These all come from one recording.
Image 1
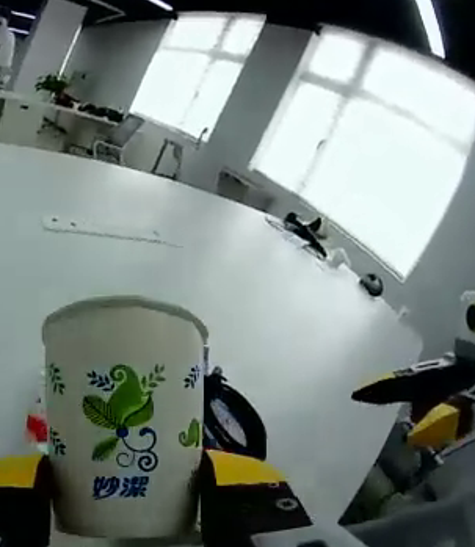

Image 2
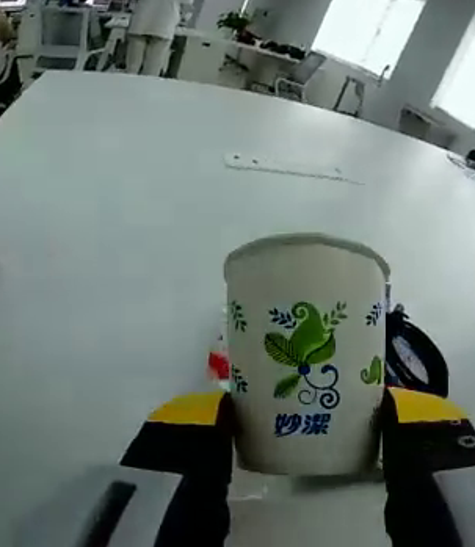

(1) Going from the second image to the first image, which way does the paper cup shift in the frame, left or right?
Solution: left
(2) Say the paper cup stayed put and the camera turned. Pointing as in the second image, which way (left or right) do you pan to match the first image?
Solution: right
